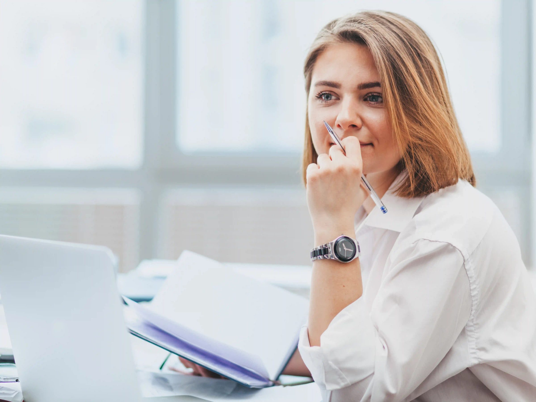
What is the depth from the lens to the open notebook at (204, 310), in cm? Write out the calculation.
Edges: (122, 296), (286, 364)
Actual span across the line of sight ≈ 22.2 cm
Span in pixels = sqrt((286 - 122)^2 + (364 - 296)^2) = 178 px
Focal length ≈ 1340 px
Depth = focal length * actual span / span in pixels = 1340 * 22.2 / 178 = 167.1 cm
